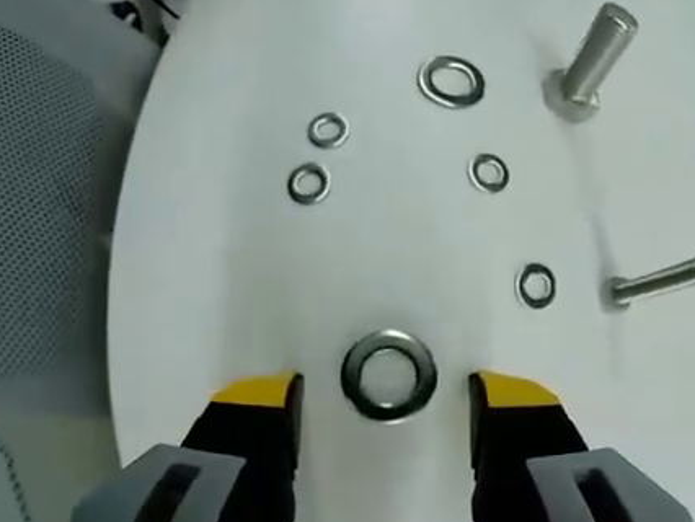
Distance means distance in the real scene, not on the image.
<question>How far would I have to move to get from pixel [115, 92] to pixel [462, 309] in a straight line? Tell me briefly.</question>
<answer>236 millimeters</answer>
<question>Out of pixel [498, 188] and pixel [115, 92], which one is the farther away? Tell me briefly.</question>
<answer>It would be pixel [115, 92].</answer>
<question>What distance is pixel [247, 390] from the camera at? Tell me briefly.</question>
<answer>Pixel [247, 390] sits about 99 millimeters away.</answer>
